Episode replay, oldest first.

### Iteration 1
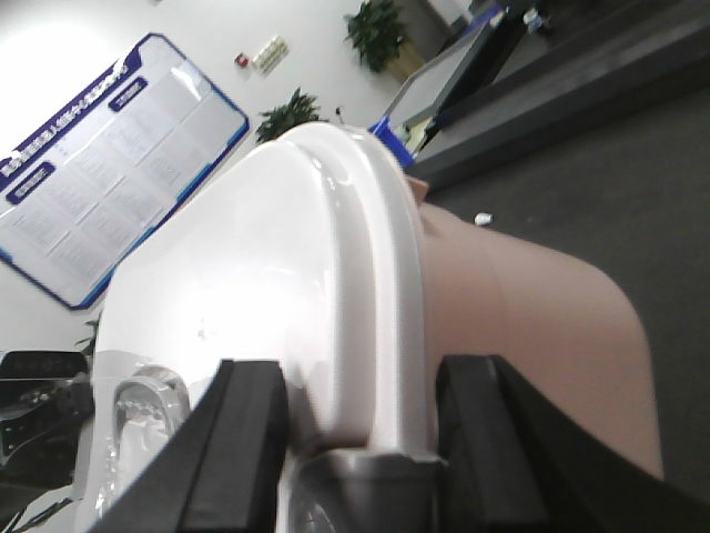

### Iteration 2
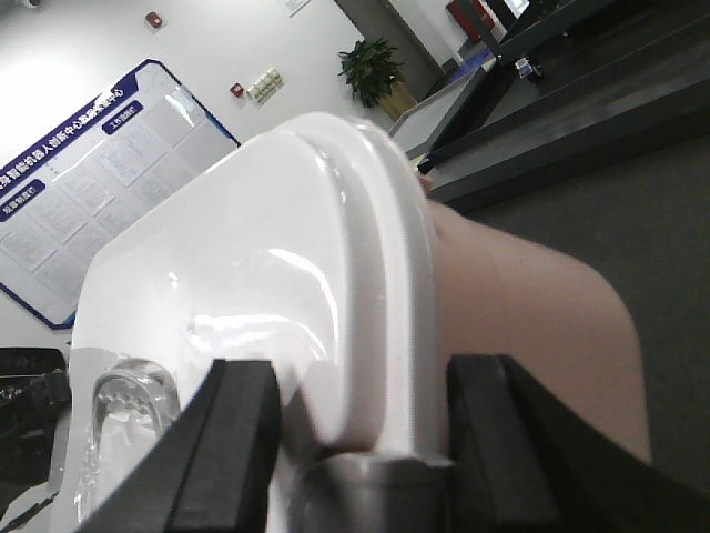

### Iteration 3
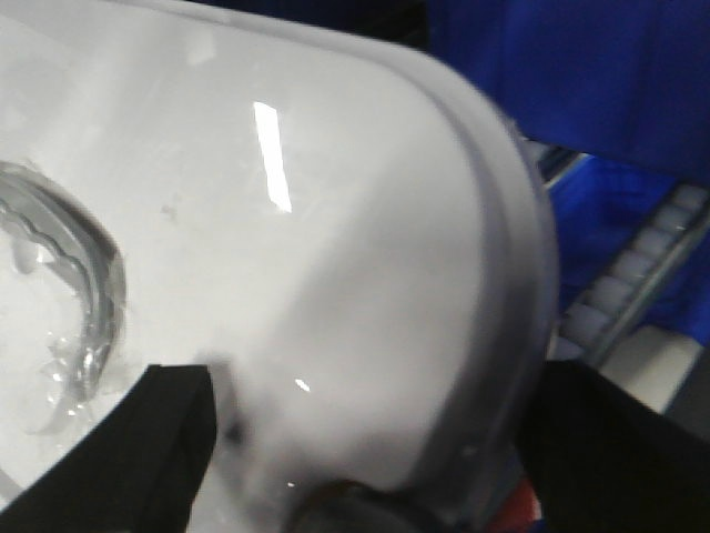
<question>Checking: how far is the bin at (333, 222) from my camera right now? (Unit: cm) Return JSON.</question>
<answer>{"value_cm": 11.4}</answer>
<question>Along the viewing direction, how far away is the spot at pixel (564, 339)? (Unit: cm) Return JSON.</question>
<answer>{"value_cm": 39.1}</answer>
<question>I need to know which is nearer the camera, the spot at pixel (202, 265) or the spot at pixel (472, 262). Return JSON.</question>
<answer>{"value": "spot at pixel (472, 262)"}</answer>
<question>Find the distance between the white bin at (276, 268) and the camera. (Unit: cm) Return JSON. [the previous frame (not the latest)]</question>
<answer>{"value_cm": 15.8}</answer>
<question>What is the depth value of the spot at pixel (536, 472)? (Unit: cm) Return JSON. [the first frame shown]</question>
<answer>{"value_cm": 7.9}</answer>
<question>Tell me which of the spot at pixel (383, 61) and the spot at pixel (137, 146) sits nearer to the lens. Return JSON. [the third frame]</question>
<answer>{"value": "spot at pixel (383, 61)"}</answer>
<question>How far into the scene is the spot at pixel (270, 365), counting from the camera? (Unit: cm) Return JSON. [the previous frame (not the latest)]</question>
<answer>{"value_cm": 11.2}</answer>
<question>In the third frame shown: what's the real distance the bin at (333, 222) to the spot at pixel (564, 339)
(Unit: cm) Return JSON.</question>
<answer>{"value_cm": 32.4}</answer>
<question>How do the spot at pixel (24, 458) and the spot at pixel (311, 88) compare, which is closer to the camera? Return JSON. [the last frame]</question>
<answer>{"value": "spot at pixel (311, 88)"}</answer>
